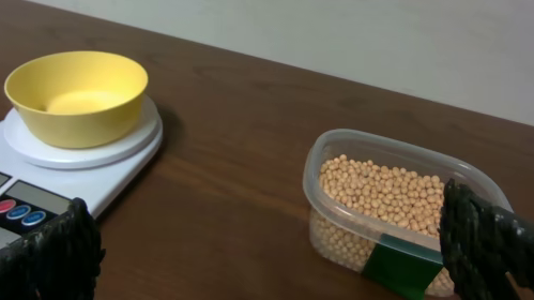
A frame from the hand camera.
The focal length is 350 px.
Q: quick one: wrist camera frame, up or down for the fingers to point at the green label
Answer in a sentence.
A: For pointing at the green label, the required shift in the wrist image is down.
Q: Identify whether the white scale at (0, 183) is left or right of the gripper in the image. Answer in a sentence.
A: From the hand's current position, the white scale is to the left.
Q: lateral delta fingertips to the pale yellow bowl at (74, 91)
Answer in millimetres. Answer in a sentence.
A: The lateral offset of the pale yellow bowl from the gripper fingertips is 194mm to the left.
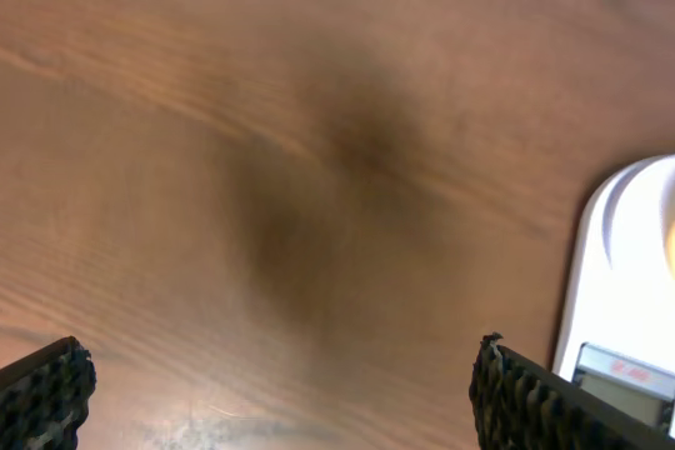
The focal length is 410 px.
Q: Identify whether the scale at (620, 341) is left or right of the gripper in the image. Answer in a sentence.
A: From the hand's current position, the scale is to the right.
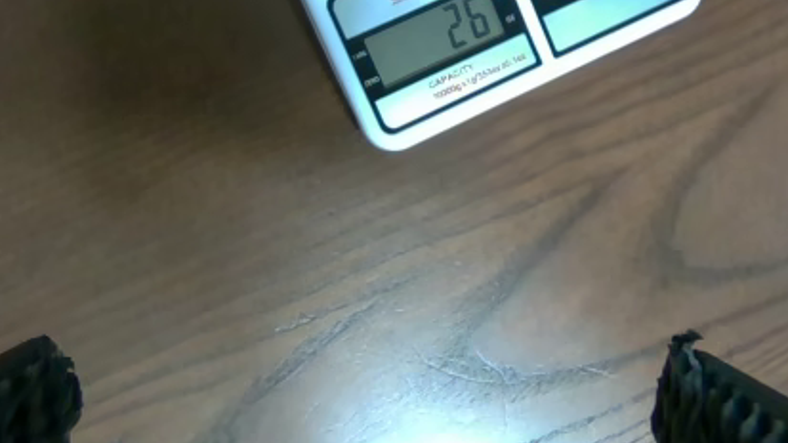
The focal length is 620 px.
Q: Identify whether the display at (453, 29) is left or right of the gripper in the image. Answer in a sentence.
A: From the hand's current position, the display at (453, 29) is to the right.
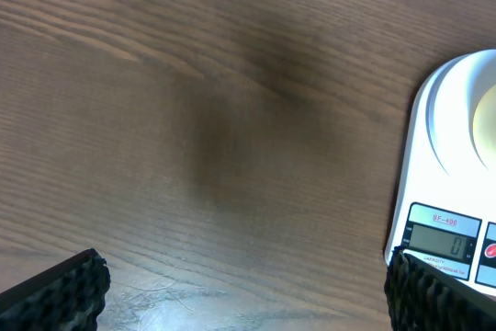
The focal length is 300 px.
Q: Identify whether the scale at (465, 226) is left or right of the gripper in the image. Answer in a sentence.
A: From the hand's current position, the scale is to the right.
